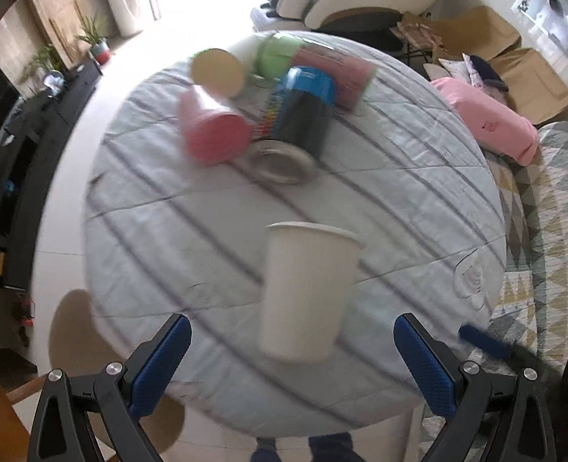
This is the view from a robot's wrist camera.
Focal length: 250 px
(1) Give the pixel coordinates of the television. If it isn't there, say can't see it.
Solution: can't see it
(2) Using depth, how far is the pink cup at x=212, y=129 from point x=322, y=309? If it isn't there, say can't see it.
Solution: 0.170 m
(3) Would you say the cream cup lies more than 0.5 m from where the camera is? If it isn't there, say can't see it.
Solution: no
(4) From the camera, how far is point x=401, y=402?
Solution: 0.176 m
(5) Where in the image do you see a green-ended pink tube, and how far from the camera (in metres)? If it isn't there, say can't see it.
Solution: x=346, y=75, 0.219 m
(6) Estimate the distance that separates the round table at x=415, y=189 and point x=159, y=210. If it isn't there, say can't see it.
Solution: 0.268 m
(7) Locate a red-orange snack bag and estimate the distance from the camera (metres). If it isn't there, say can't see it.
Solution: can't see it
